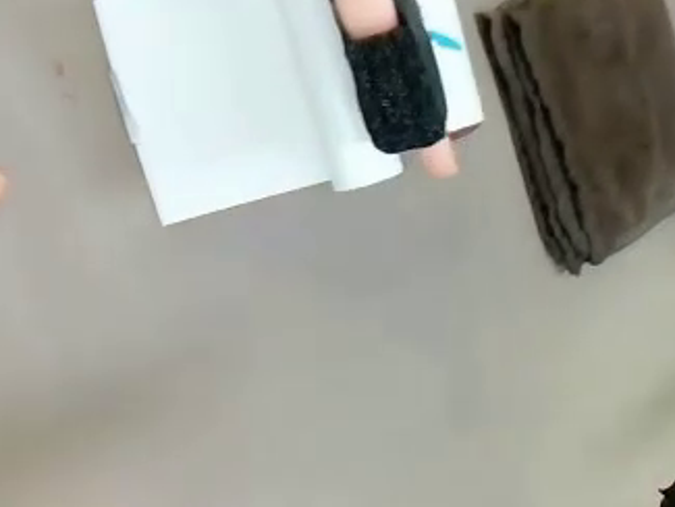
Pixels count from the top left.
Comparing the spot at 476,501 with the spot at 79,285, the nearer to the camera is the spot at 79,285.
The direct distance between the spot at 13,429 and the spot at 543,119 works out to 0.318 metres.
The distance from the camera to the spot at 13,429 is 0.288 metres.
Of the spot at 150,177 and the spot at 368,424, the more remote from the camera is the spot at 368,424.
The real-world distance between the spot at 79,285 and the spot at 150,177 is approximately 0.054 metres.
